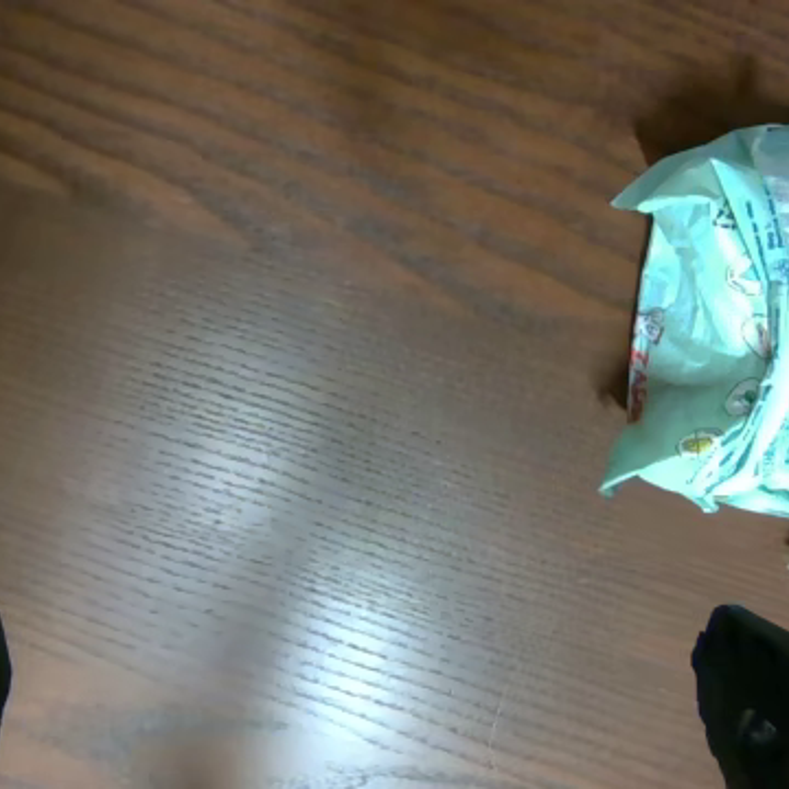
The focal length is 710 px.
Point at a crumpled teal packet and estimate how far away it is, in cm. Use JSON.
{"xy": [748, 307], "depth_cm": 19.2}
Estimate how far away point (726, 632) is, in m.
0.09
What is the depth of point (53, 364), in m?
0.25
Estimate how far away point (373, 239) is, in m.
0.23
